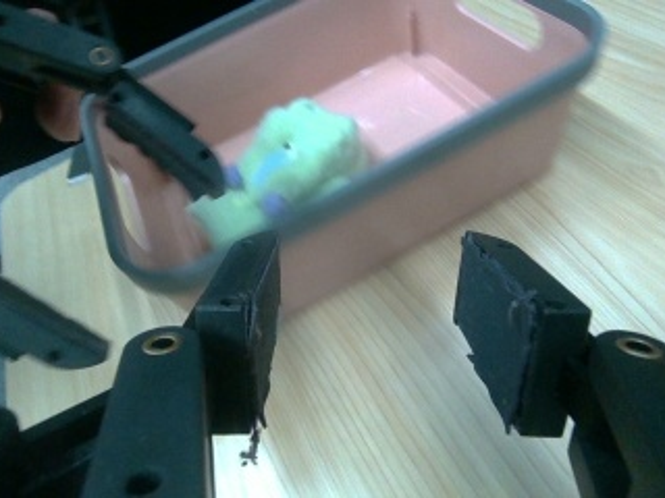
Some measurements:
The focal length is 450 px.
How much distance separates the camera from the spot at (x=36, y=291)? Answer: 0.318 meters
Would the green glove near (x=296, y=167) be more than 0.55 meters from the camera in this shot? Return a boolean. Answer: false
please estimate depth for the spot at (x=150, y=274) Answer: 0.195 meters
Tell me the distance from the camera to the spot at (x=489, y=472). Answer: 0.202 meters
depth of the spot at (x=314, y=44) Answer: 0.345 meters
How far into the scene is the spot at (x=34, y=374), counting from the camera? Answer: 0.278 meters
